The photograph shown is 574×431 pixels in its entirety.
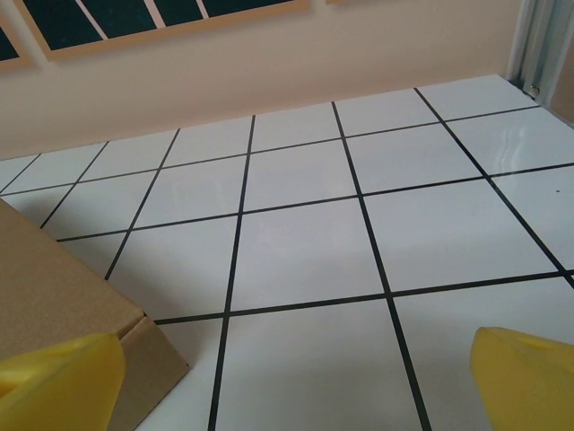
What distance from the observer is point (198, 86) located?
457 millimetres

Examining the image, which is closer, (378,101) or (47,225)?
(47,225)

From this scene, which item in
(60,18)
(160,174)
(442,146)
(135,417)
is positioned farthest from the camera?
(60,18)

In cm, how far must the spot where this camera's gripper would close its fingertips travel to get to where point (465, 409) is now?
11.4

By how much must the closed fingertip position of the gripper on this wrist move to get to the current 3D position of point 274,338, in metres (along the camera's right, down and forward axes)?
(-0.009, 0.034, 0.110)

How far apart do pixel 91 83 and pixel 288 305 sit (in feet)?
1.367

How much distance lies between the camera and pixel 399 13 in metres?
0.405

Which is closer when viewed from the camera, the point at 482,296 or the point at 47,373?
the point at 47,373

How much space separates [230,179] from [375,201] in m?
0.142

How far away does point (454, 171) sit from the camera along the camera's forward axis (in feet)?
0.950

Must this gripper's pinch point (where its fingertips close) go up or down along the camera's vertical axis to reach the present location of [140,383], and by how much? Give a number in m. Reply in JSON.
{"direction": "down", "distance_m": 0.045}

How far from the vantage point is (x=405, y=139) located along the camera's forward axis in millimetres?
342

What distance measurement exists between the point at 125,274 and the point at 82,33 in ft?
1.079

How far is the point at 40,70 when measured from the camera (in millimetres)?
446

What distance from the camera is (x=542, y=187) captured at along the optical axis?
0.258 m

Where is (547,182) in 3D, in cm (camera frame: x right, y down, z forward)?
(19.4, -2.7, 26.0)

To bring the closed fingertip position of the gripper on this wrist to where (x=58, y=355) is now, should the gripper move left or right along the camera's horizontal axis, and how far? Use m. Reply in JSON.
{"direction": "left", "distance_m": 0.053}

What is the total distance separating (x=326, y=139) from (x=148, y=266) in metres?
0.213

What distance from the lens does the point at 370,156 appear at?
12.96 inches

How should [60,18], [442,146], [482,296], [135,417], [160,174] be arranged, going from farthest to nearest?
[60,18] → [160,174] → [442,146] → [482,296] → [135,417]

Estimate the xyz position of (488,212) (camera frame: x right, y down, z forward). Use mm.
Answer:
(142, -5, 248)

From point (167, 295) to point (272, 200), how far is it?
0.378 ft

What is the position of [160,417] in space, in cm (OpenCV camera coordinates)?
(-6.4, 10.1, 17.9)

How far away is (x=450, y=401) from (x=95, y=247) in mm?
280

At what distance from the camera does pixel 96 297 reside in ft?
0.576

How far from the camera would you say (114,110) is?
47.7cm

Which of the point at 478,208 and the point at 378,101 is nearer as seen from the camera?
the point at 478,208
